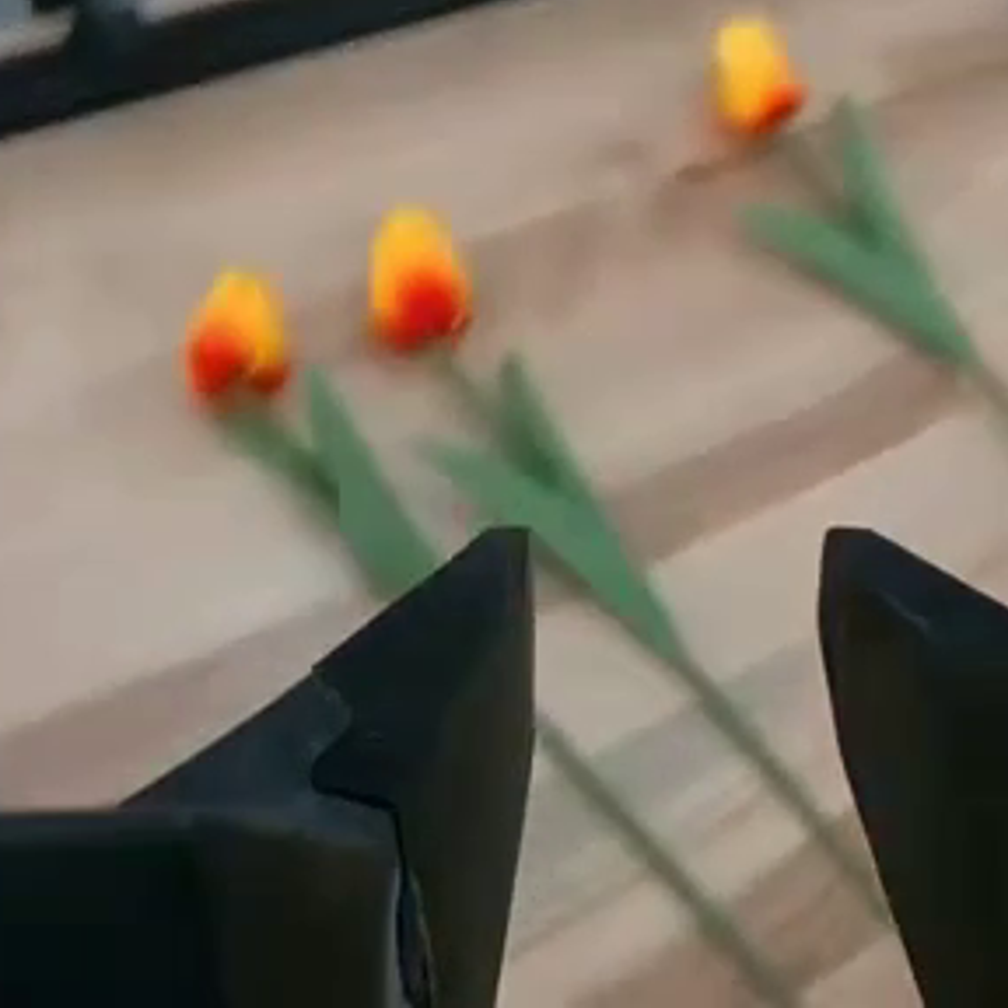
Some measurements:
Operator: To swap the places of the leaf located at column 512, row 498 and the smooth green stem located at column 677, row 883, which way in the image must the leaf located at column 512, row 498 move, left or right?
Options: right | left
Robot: right
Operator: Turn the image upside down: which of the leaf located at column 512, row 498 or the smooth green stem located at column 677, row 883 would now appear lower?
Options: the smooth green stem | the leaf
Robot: the leaf
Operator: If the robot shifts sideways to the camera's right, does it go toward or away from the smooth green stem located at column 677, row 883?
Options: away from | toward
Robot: toward
